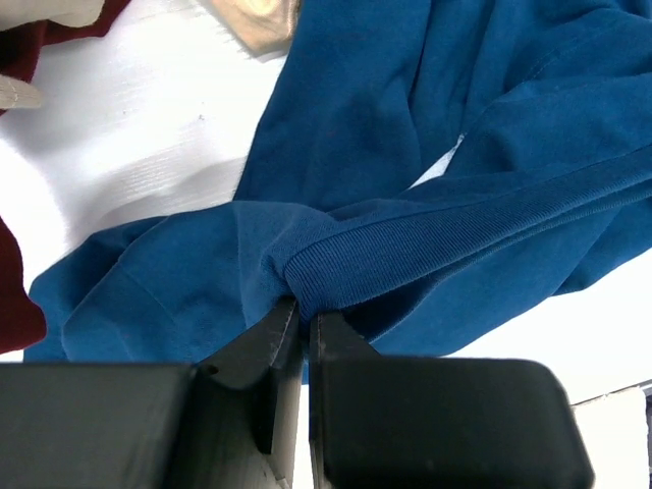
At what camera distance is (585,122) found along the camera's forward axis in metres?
0.17

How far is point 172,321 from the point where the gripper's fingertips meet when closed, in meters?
0.11

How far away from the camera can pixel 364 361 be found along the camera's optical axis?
34mm

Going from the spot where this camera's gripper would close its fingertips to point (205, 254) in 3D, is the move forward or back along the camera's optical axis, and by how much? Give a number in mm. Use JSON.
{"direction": "forward", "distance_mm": 72}

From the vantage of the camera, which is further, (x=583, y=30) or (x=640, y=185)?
(x=583, y=30)

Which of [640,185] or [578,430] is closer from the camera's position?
[578,430]

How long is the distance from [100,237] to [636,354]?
374 mm

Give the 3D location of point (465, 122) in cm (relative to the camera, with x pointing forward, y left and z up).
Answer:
(21.5, -7.8, 6.9)

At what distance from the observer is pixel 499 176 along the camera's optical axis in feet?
0.54

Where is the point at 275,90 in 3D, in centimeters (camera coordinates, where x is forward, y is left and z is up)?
(20.7, 2.4, 8.4)

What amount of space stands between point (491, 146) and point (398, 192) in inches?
2.05

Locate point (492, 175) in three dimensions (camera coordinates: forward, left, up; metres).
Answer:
(0.167, -0.072, 0.032)

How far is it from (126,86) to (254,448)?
0.20 m

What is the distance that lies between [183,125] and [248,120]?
3.5 cm

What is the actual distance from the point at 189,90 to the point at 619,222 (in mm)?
246

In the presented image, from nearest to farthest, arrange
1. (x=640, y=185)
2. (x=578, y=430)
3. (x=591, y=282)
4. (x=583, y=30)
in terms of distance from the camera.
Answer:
1. (x=578, y=430)
2. (x=640, y=185)
3. (x=583, y=30)
4. (x=591, y=282)

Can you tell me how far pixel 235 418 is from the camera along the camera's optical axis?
6.0 cm

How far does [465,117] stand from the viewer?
8.44 inches

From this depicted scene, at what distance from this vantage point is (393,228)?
0.12 meters

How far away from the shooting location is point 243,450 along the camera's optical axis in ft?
0.22

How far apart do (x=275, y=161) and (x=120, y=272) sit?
0.339ft

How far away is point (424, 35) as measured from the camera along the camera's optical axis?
0.20m

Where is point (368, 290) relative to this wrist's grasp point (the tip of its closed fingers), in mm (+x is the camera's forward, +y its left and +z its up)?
(-30, -19, 5)

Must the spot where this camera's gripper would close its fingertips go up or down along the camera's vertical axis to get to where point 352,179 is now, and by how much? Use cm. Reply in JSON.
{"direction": "up", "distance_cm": 5.5}

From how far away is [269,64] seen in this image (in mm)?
212

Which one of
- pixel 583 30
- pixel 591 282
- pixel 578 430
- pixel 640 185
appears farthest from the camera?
pixel 591 282

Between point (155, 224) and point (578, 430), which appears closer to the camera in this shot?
point (578, 430)
